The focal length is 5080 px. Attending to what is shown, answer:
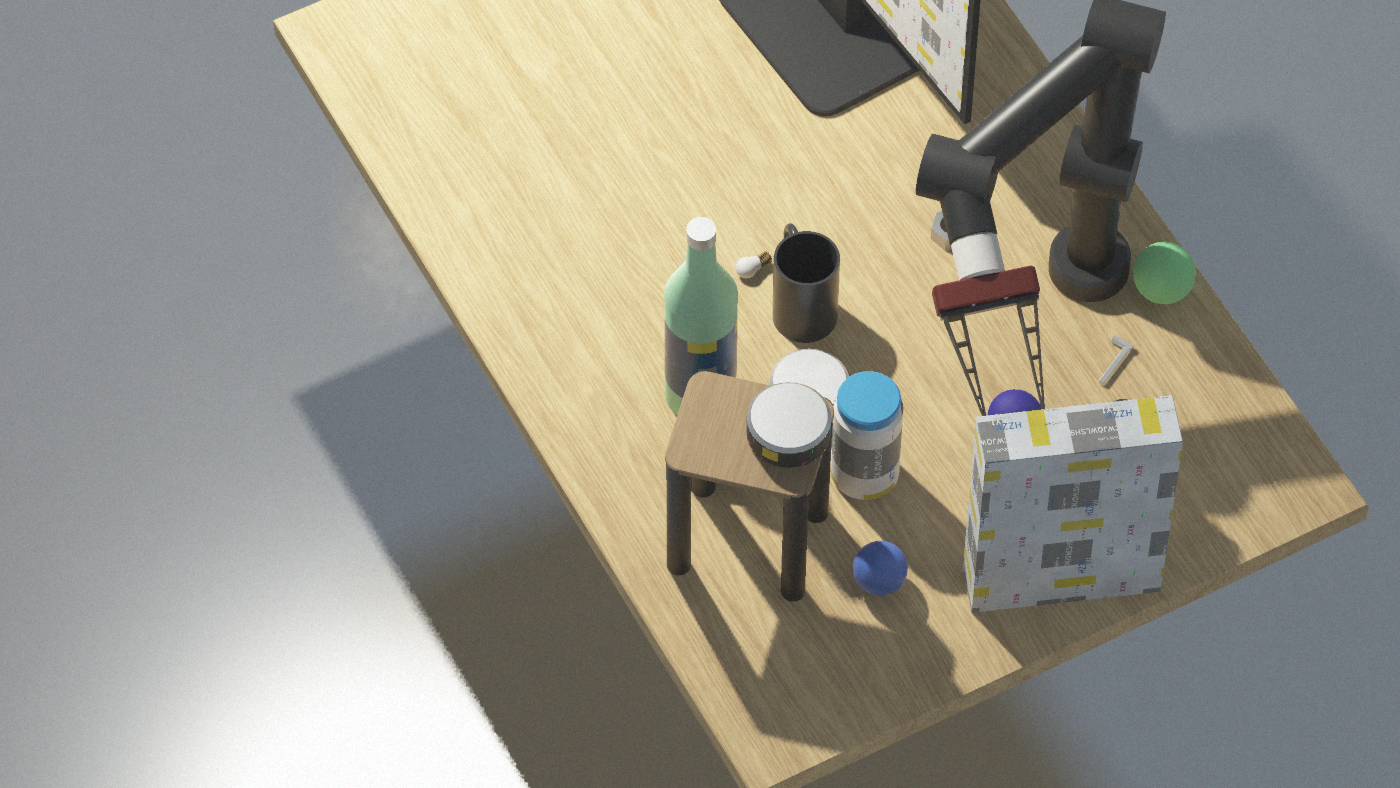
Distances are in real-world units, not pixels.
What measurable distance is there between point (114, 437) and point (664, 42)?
0.925m

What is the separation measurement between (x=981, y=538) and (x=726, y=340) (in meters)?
0.353

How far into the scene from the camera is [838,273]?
5345 millimetres

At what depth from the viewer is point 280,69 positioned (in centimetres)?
640.3

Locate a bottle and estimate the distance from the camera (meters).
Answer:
[699,315], 5.194 meters

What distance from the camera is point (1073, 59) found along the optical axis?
5.159 meters

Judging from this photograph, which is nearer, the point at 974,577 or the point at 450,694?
the point at 974,577

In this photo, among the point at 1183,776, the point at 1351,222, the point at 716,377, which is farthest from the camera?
the point at 1351,222

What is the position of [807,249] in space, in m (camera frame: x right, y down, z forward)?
(0.114, -0.153, 5.382)

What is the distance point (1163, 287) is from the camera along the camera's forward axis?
17.692 feet

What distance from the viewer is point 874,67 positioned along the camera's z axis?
560.0cm

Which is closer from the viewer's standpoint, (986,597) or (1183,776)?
(986,597)

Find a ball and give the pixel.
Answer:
[1164,272]

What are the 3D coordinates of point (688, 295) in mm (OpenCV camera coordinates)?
(-12, -101, 5184)

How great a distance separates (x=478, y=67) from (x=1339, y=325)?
1.211m

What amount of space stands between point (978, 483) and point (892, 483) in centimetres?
24.9

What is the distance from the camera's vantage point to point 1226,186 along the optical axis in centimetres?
630.7

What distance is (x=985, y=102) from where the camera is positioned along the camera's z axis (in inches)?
219.94

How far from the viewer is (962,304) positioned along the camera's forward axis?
5.151 meters
